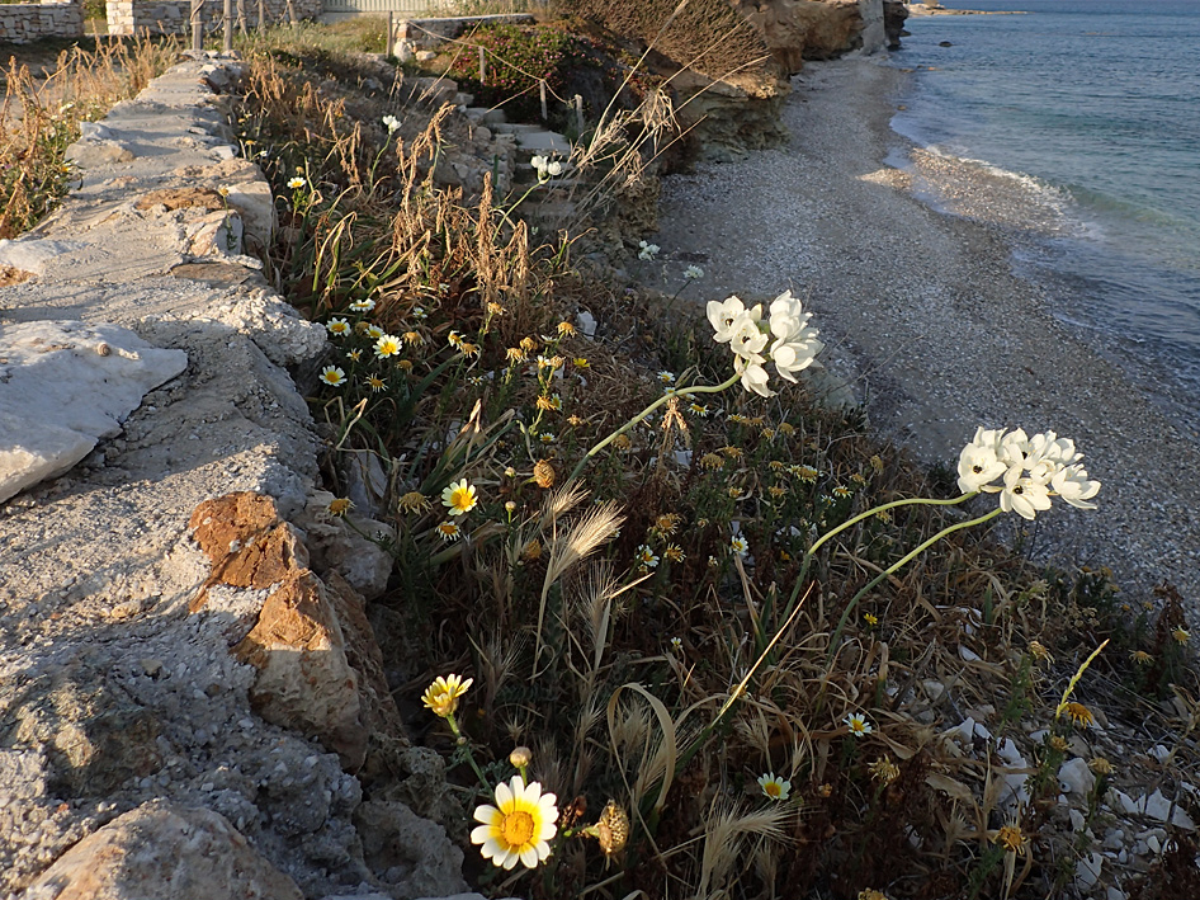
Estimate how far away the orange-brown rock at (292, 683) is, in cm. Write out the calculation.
Endpoints: (286, 574), (352, 772)
Actual size ≈ 38.5 cm
Apparent size = √((352 - 286)² + (772 - 574)²) = 209 px
Focal length ≈ 930 px
Depth = focal length × actual size / apparent size = 930 × 38.5 / 209 = 171.3 cm
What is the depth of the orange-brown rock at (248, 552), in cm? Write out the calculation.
Endpoints: (203, 551), (307, 551)
Actual size ≈ 21.6 cm
Apparent size = 307 - 203 = 104 px
Depth = focal length × actual size / apparent size = 930 × 21.6 / 104 = 193.2 cm
